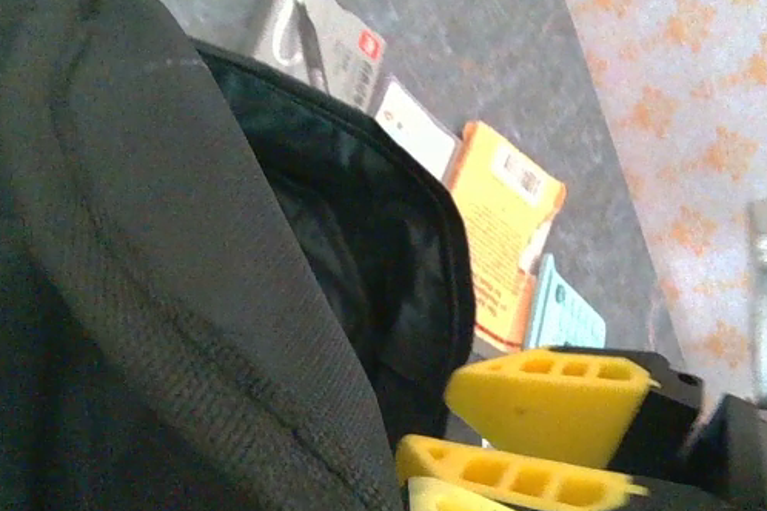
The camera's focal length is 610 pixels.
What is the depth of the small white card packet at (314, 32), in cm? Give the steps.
Physical size ≈ 8.5 cm
Endpoints: (266, 9), (379, 64)
Size in pixels = √((379 - 266)² + (64 - 9)²) = 126 px
Depth = focal length × physical size / size in pixels = 610 × 8.5 / 126 = 41.2 cm
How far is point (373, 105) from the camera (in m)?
0.46
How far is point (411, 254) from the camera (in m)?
0.32
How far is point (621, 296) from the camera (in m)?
0.64
